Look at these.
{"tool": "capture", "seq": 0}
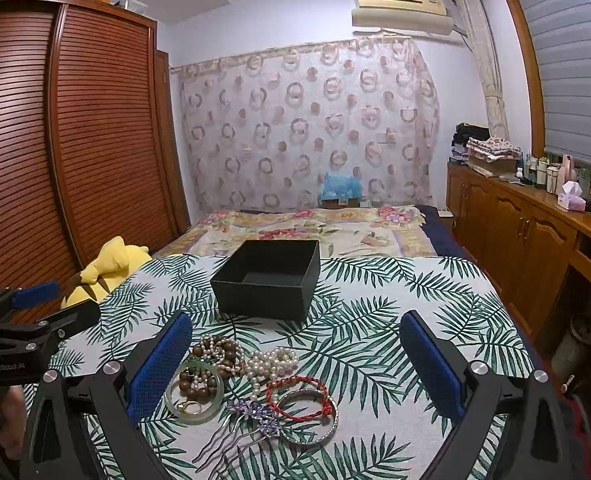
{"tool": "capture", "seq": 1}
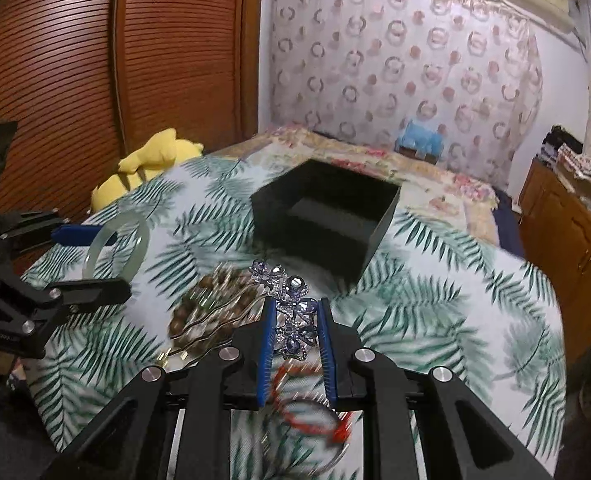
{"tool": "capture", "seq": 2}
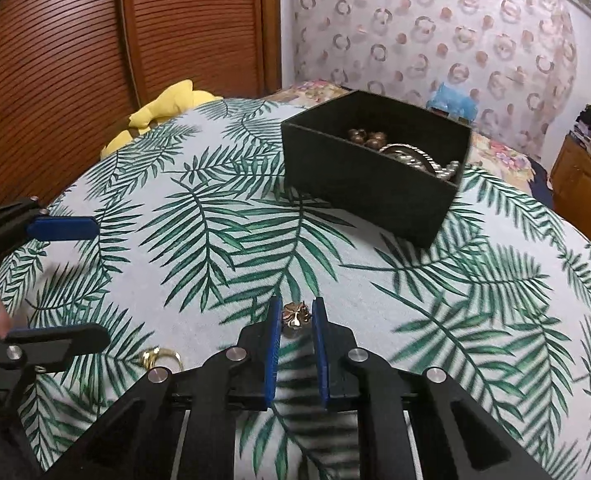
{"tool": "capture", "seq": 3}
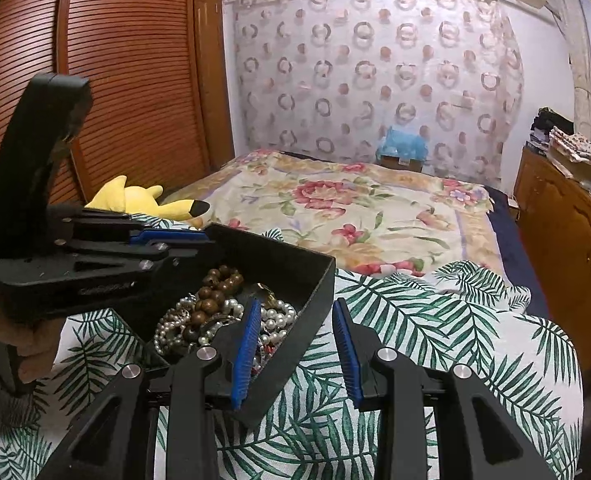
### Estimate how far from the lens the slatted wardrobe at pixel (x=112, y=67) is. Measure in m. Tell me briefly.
Estimated at 0.62 m.

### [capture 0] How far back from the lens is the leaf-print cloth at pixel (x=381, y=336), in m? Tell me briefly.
0.28 m, roughly.

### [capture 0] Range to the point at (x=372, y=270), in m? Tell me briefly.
Maybe 0.41 m.

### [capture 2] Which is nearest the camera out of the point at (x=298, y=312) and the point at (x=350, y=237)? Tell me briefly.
Looks like the point at (x=298, y=312).

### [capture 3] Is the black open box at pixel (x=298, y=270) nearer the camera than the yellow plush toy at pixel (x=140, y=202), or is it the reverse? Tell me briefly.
It looks like the black open box is nearer.

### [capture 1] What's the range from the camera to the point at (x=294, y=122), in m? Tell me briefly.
Depth: 2.21 m.

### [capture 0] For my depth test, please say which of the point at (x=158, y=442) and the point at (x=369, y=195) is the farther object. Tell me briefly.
The point at (x=369, y=195) is farther.

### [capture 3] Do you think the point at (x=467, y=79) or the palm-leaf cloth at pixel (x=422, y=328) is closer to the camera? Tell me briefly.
The closer one is the palm-leaf cloth at pixel (x=422, y=328).

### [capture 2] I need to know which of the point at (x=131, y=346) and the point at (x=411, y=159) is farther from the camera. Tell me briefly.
Looks like the point at (x=411, y=159).

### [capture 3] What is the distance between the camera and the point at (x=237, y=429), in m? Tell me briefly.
The camera is 0.13 m from the point at (x=237, y=429).

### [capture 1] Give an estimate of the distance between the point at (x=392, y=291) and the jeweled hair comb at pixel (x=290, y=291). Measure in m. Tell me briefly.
0.14 m or so.

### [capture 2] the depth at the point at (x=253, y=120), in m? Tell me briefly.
I'd say 0.31 m.

